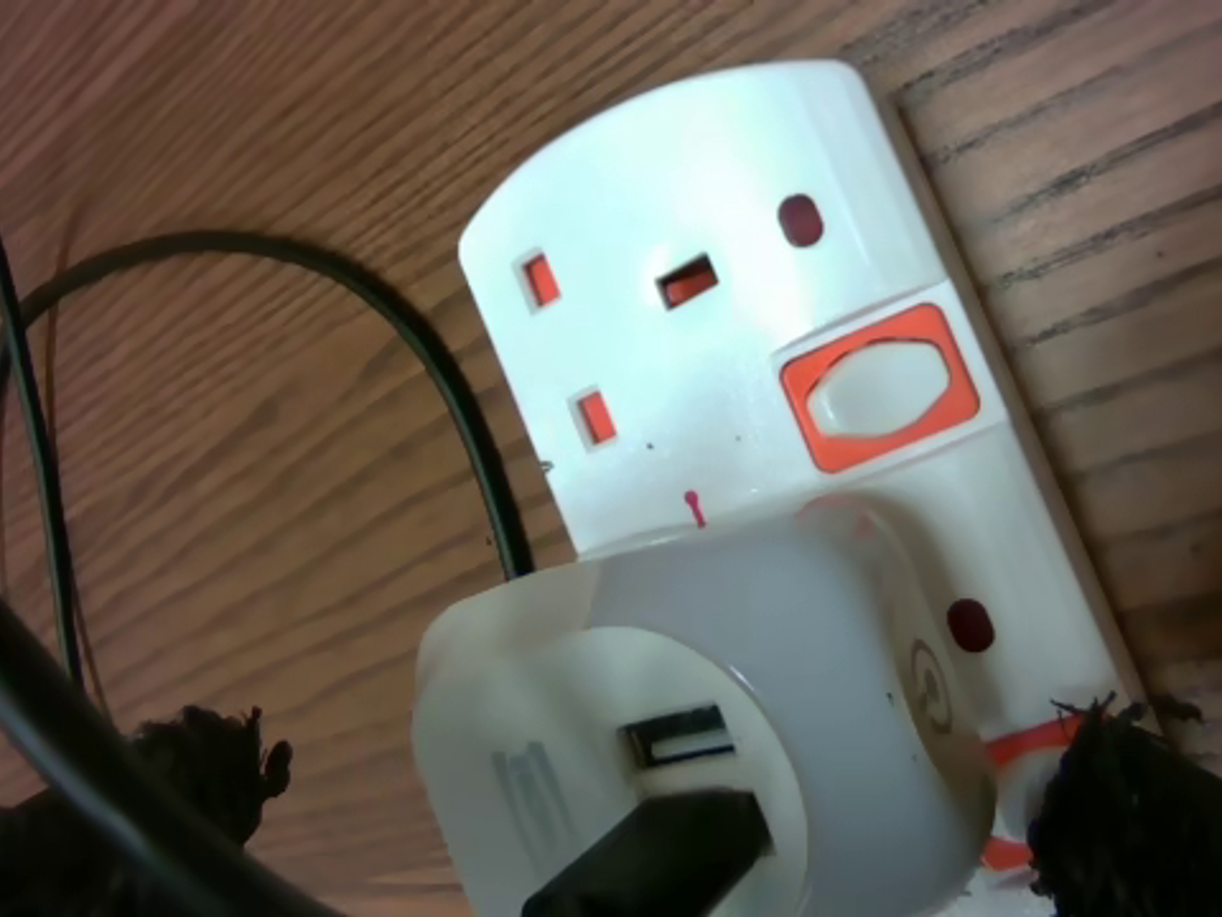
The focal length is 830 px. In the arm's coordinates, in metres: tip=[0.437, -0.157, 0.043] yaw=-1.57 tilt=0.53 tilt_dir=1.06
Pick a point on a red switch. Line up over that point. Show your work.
Red switch: pixel (882, 385)
Where the gripper would land: (662, 758)
Offset right in the picture ≈ 0.016 m
Offset up in the picture ≈ 0.042 m
Picture right, in the arm's axes = (cos(yaw), sin(yaw)) = (cos(-1.57), sin(-1.57)) = (0.001, -1.000)
Picture up, in the arm's axes = (-sin(yaw), cos(yaw)) = (1.000, 0.001)
Move = offset right * picture right + offset up * picture up = 0.016 * (0.001, -1.000) + 0.042 * (1.000, 0.001) = (0.042, -0.016) m
Target = tip + move = (0.437, -0.157) + (0.042, -0.016) = (0.479, -0.173) m
Distance to move = sqrt(0.042^2 + (-0.016)^2) = 0.045 m
Lined up before moving (within 0.02 m)? 0.045 >= 0.02, so no
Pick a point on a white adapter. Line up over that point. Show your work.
White adapter: pixel (698, 714)
Where the gripper would land: (662, 758)
Offset right in the picture ≈ 0.008 m
Offset up in the picture ≈ 0.012 m
Picture right, in the arm's axes = (cos(yaw), sin(yaw)) = (cos(-1.57), sin(-1.57)) = (0.001, -1.000)
Picture up, in the arm's axes = (-sin(yaw), cos(yaw)) = (1.000, 0.001)
Move = offset right * picture right + offset up * picture up = 0.008 * (0.001, -1.000) + 0.012 * (1.000, 0.001) = (0.012, -0.008) m
Target = tip + move = (0.437, -0.157) + (0.012, -0.008) = (0.449, -0.165) m
Distance to move = sqrt(0.012^2 + (-0.008)^2) = 0.014 m
Lined up before moving (within 0.02 m)? 0.014 < 0.02, so yes
